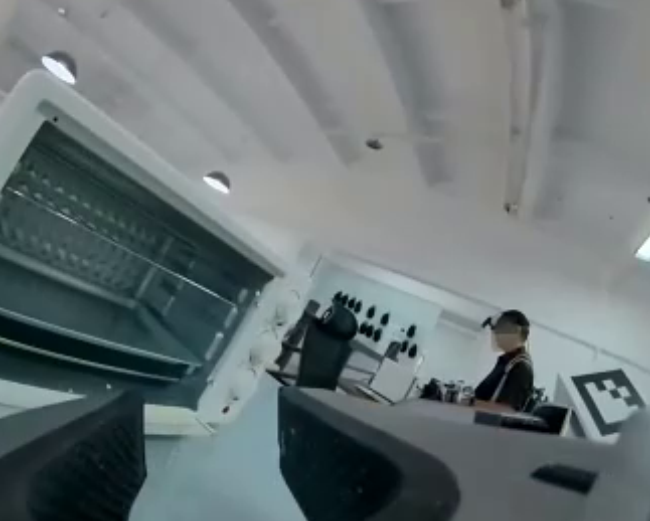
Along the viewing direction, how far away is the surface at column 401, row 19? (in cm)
248.1 centimetres, roughly.
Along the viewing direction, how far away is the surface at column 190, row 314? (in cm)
43.1 centimetres, roughly.
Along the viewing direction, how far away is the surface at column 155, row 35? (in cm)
298.0 centimetres, roughly.
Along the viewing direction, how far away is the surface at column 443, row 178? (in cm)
443.8 centimetres, roughly.
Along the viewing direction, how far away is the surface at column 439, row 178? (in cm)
446.8 centimetres, roughly.
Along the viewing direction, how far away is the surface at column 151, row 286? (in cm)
48.7 centimetres, roughly.
